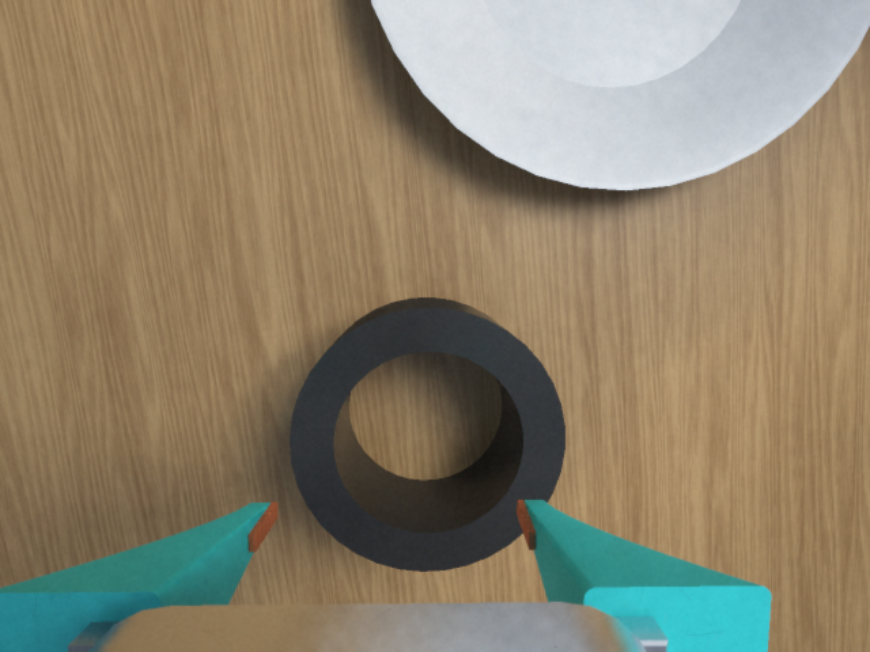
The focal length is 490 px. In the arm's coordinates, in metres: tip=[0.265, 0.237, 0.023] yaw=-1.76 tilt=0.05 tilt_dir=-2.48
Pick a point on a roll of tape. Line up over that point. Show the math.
Roll of tape: pixel (426, 507)
Going straight down, the gripper lands at: (404, 391)
Offset right in the picture ≈ 0.010 m
Offset up in the picture ≈ -0.047 m
Picture right, in the arm's axes = (cos(yaw), sin(yaw)) = (cos(-1.76), sin(-1.76)) = (-0.188, -0.982)
Picture up, in the arm's axes = (-sin(yaw), cos(yaw)) = (0.982, -0.188)
Move = offset right × picture right + offset up × picture up = 0.010 × (-0.188, -0.982) + (-0.047) × (0.982, -0.188) = (-0.048, -0.001) m
Target = tip + move = (0.265, 0.237) + (-0.048, -0.001) = (0.217, 0.236) m
Distance to move = √((-0.048)² + (-0.001)²) = 0.048 m
Lined up before the move (within 0.02 m)? 0.048 ≥ 0.02, so no
